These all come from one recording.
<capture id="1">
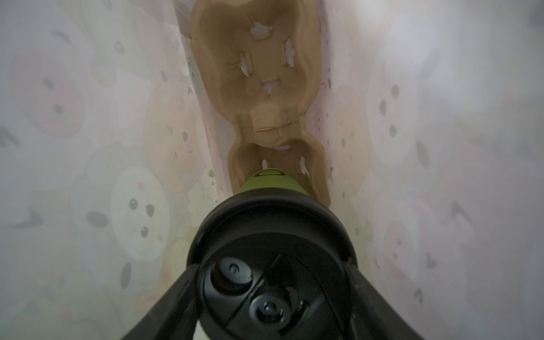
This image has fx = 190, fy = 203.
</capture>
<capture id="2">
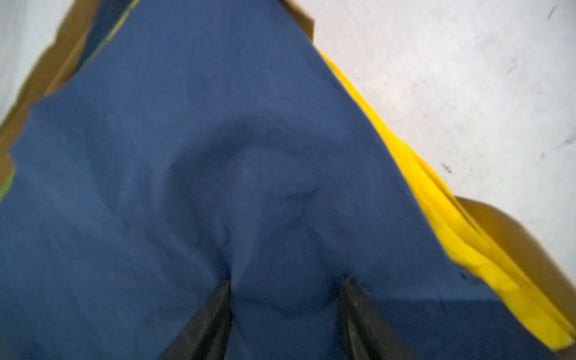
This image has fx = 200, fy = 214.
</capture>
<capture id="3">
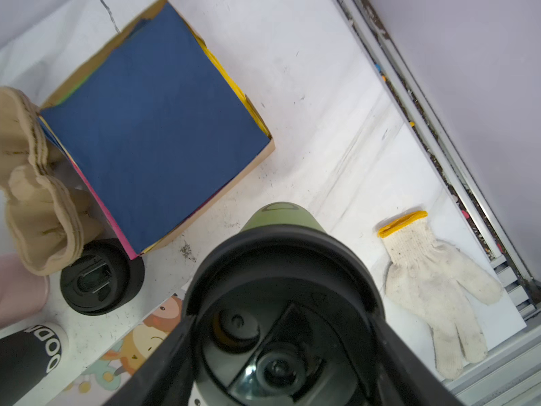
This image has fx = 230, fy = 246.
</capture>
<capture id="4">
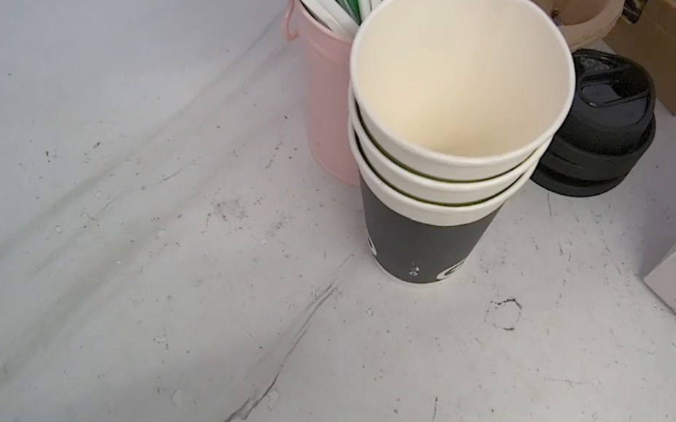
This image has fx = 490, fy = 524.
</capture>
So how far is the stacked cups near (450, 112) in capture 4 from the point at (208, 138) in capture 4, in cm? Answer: 18.8
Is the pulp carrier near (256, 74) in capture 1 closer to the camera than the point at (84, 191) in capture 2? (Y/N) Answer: N
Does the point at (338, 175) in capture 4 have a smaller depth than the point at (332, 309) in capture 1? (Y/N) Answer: N
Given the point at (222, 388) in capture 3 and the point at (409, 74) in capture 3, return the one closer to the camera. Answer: point at (222, 388) in capture 3
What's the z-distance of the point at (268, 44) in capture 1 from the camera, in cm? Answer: 17.8
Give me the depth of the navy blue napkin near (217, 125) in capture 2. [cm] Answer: 7.9
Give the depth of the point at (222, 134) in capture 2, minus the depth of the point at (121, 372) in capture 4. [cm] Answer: -20.9
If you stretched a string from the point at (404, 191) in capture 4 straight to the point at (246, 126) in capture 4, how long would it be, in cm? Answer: 19.9
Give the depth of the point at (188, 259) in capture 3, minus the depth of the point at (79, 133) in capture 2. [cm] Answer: 24.8
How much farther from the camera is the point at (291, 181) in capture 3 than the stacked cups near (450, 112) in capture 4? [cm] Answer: 5.5
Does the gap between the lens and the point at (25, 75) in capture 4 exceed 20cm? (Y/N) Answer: Y
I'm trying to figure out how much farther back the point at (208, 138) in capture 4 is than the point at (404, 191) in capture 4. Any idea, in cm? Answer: 16.4
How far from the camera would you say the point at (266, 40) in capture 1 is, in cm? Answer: 17.7
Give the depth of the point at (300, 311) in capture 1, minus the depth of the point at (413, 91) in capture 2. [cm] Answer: -3.5
